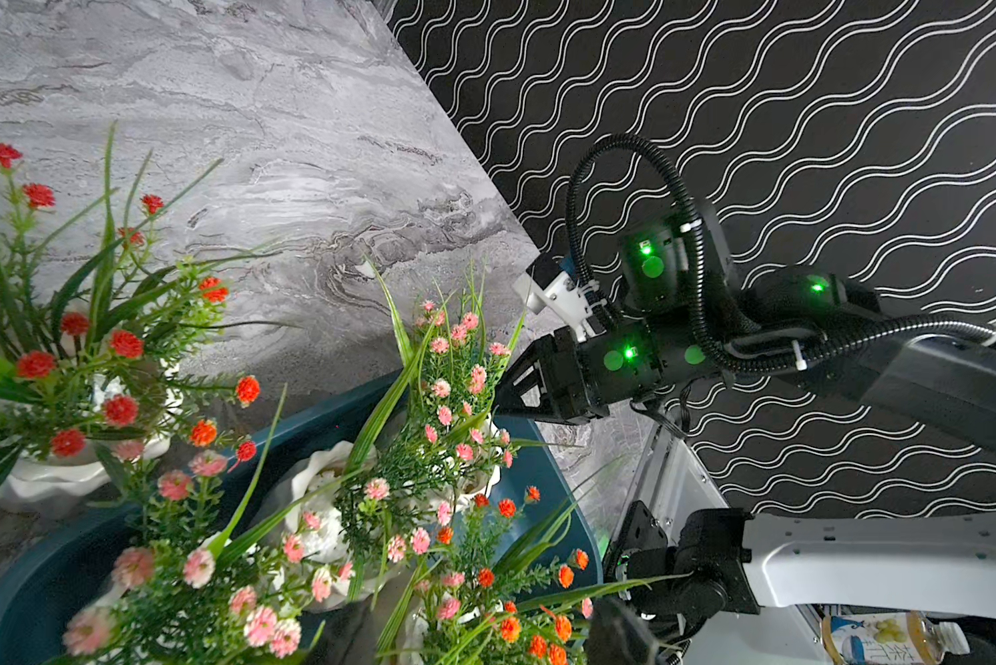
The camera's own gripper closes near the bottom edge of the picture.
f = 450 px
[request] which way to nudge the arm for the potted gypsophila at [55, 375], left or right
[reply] The potted gypsophila at [55, 375]? left.
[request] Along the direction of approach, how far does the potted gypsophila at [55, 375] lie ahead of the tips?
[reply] 77 millimetres or so.
